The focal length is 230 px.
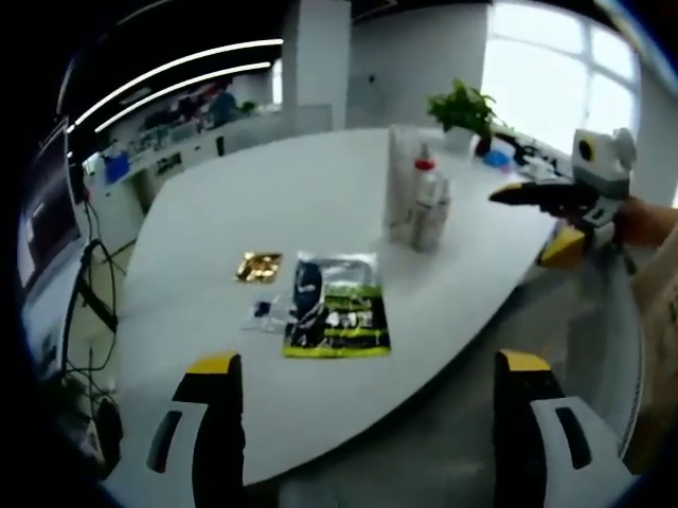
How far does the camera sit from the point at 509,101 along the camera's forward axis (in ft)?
4.610

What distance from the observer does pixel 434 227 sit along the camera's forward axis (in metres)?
0.329

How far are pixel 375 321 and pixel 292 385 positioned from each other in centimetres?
11.8

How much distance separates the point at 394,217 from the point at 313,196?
9.10 inches

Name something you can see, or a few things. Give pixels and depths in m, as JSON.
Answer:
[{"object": "potted plant", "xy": [463, 106], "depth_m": 0.790}, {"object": "gold sachet", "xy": [257, 267], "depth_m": 0.314}, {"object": "white table", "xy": [244, 201], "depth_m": 0.474}, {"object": "tube", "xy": [399, 178], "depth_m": 0.291}, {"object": "pump bottle", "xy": [425, 188], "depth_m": 0.285}]

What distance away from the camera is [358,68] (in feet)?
7.796

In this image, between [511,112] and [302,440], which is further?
[511,112]

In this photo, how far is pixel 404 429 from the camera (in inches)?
6.43

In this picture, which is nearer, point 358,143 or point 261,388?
point 261,388

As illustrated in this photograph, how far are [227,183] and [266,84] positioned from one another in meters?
4.906

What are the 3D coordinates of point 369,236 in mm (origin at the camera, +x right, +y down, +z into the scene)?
(16, -40, 375)

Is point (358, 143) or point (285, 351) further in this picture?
point (358, 143)

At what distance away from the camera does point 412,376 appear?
0.667ft

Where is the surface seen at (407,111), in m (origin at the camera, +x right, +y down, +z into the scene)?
(0.600, -1.881, 2.349)

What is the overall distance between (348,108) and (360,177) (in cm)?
319.6

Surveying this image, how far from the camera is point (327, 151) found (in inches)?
30.58

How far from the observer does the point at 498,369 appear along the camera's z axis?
0.084 m

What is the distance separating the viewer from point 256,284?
28.9 centimetres
